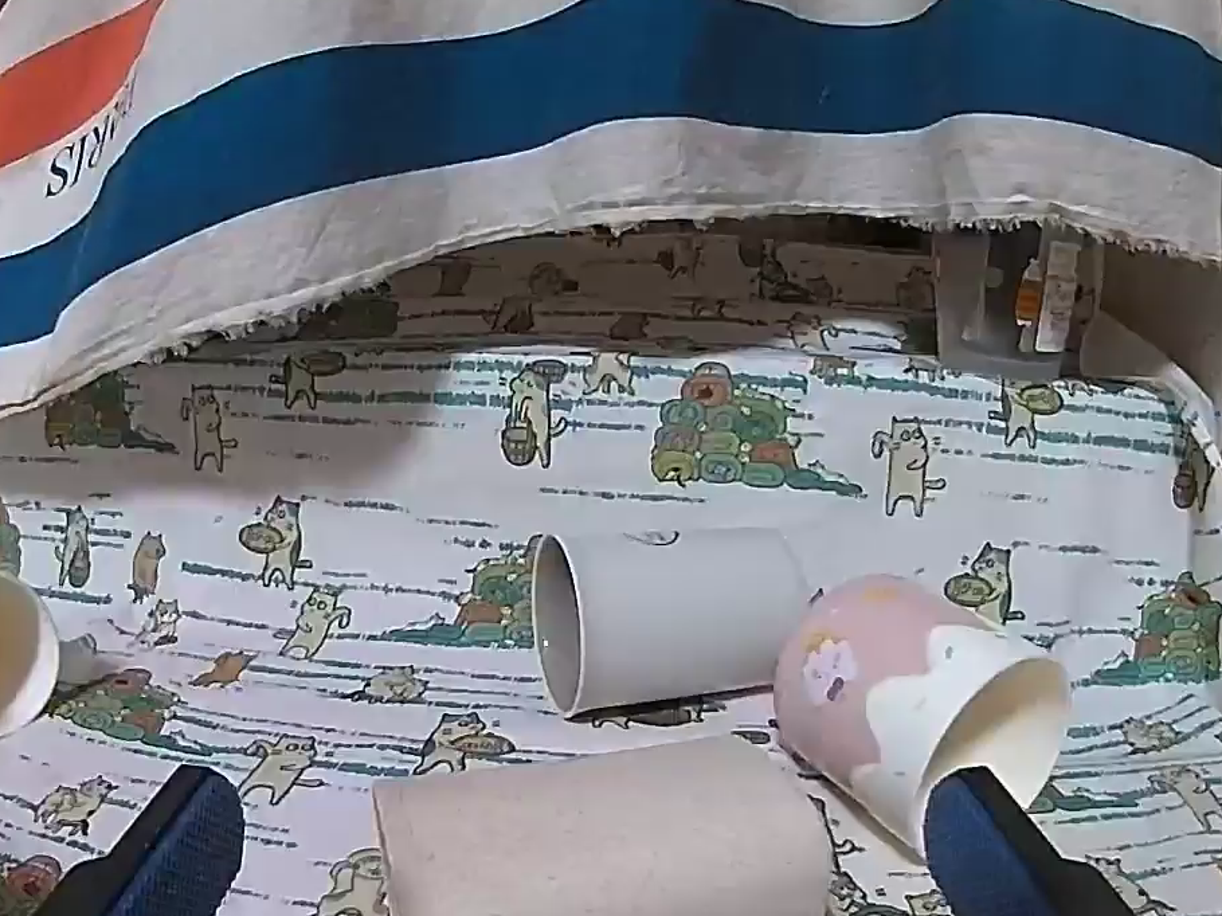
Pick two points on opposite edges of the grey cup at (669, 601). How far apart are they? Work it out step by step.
Physical span ≈ 7.4 cm
Endpoints: (667, 538), (673, 705)
Span in the image = √((673 − 667)² + (705 − 538)²) = 167 px
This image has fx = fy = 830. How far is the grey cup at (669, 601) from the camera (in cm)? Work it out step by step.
Distance = focal length × physical span / span in the image = 830 × 7.4 / 167 = 36.8 cm
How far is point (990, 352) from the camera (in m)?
0.39
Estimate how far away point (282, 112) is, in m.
0.31
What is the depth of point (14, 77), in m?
0.38
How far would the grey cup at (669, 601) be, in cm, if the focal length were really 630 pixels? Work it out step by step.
Distance = focal length × physical span / span in the image = 630 × 7.4 / 167 = 27.9 cm
